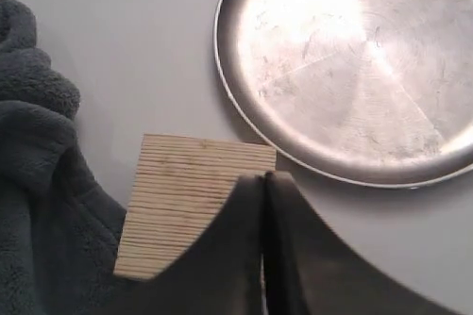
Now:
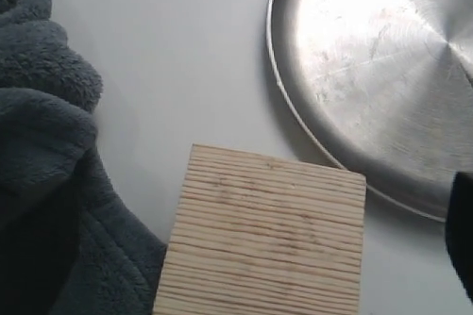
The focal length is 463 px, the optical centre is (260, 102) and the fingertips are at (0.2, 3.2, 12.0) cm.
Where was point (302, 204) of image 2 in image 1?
[228, 172]
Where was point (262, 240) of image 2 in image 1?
[198, 200]
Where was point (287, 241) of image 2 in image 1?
[216, 200]
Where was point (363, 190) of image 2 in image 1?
[273, 158]
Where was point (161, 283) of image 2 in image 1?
[123, 235]
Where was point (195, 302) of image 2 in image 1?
[149, 247]
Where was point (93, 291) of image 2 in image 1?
[79, 253]
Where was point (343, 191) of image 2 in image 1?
[258, 160]
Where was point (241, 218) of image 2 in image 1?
[181, 185]
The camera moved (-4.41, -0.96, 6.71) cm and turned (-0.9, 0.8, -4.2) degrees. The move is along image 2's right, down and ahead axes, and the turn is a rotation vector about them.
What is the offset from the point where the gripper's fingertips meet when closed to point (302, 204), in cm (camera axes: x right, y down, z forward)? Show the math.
In image 1: (228, 172)
Lens distortion: small
Without the rotation = (228, 172) rotated by (0.9, -0.8, 4.2) degrees = (217, 162)
Disparity in x = 217 − 302 = -85 px
Pixels from centre = 217 − 260 = -43 px
Depth = (focal length × move right − pixels from centre × move ahead) ÷ disparity = (463 × (-4.41) − (-43) × 6.71) ÷ (-85) = (-2041.83 − (-288.53)) ÷ (-85) = -1753.3 ÷ (-85) = 20.6 cm
Right of the camera = (x − centre x) × depth ÷ focal length = (302 − 260) × 20.6 ÷ 463 = 1.9 cm
Down from the camera = (y − centre y) × depth ÷ focal length = (204 − 102) × 20.6 ÷ 463 = 4.5 cm
Offset = (right, down, depth) − fingertips = (1.9, 4.5, 20.6) − (0.2, 3.2, 12.0) = (1.7, 1.3, 8.6) cm
If I closed now, would that point be between the fingertips? no
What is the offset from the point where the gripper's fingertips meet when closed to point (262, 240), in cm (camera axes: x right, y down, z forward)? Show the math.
In image 1: (198, 200)
Lens distortion: small
Without the rotation = (198, 200) rotated by (0.9, -0.8, 4.2) degrees = (185, 188)
Disparity in x = 185 − 262 = -77 px
Pixels from centre = 185 − 260 = -75 px
Depth = (focal length × move right − pixels from centre × move ahead) ÷ disparity = (463 × (-4.41) − (-75) × 6.71) ÷ (-77) = (-2041.83 − (-503.25)) ÷ (-77) = -1538.58 ÷ (-77) = 20.0 cm
Right of the camera = (x − centre x) × depth ÷ focal length = (262 − 260) × 20.0 ÷ 463 = 0.1 cm
Down from the camera = (y − centre y) × depth ÷ focal length = (240 − 102) × 20.0 ÷ 463 = 6.0 cm
Offset = (right, down, depth) − fingertips = (0.1, 6.0, 20.0) − (0.2, 3.2, 12.0) = (-0.1, 2.8, 8.0) cm
If I closed now, would that point be between the fingertips? no
